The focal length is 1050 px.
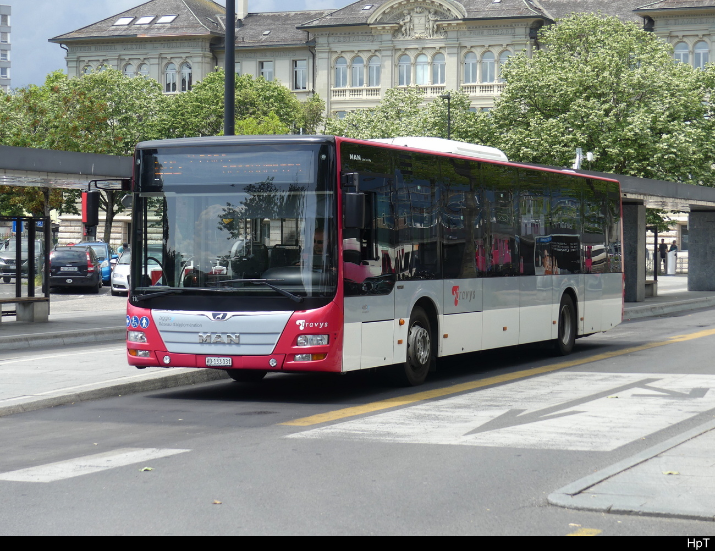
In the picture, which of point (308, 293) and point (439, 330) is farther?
point (439, 330)

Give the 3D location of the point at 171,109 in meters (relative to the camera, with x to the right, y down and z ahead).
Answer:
(-12.06, -10.78, 68.06)

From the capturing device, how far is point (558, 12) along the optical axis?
3073 inches

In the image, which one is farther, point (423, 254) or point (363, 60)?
point (363, 60)

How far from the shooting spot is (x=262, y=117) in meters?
66.4

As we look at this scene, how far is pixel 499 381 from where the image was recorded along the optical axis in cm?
1316

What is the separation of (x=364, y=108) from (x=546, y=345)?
211 ft

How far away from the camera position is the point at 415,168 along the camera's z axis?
12445 millimetres

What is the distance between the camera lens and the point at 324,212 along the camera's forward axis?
10812 mm

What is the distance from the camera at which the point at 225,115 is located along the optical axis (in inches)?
691

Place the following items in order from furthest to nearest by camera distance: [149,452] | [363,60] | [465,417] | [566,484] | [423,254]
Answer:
[363,60]
[423,254]
[465,417]
[149,452]
[566,484]

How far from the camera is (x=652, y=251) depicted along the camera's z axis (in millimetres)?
66750

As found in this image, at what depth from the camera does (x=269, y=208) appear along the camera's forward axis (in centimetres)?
1089

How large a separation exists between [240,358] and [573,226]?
7.96m

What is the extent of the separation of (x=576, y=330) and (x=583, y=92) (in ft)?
107

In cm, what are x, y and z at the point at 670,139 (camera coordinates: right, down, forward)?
(1335, -579, 4484)

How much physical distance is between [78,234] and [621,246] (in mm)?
59484

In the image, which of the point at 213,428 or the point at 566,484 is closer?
the point at 566,484

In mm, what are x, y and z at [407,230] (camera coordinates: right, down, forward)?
(583, -519, 12164)

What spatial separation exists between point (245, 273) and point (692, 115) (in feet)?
134

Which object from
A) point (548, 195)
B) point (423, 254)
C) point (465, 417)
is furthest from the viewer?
point (548, 195)

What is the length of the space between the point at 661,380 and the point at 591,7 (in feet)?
227

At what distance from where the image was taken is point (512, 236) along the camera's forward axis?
1489cm
